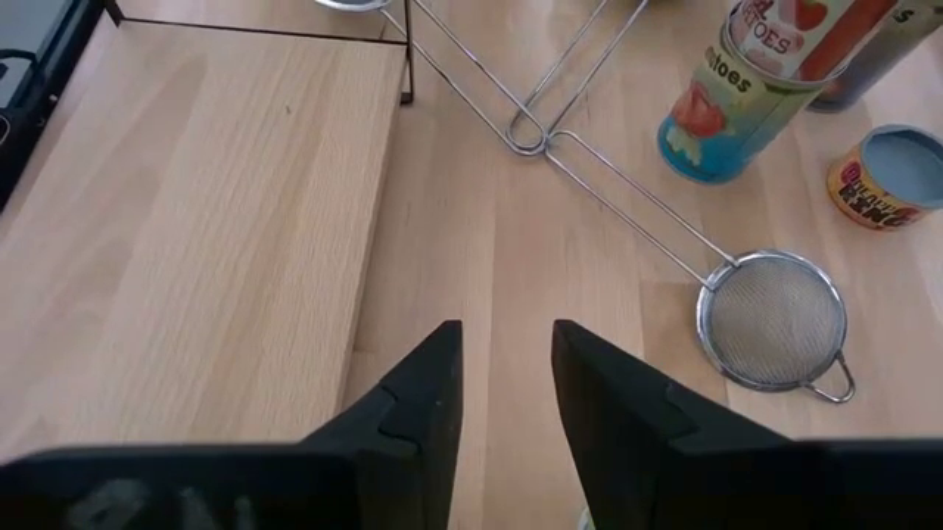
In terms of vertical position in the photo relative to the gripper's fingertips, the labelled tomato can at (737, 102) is further up.
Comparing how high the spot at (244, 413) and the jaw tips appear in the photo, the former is lower.
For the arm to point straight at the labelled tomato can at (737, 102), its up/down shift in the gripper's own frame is 48 mm up.
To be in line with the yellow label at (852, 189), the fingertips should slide 247 mm to the right.
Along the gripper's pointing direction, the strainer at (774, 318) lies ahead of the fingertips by 147 mm.
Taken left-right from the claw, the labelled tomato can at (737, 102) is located 144 mm to the right.
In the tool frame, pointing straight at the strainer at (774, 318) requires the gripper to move down.
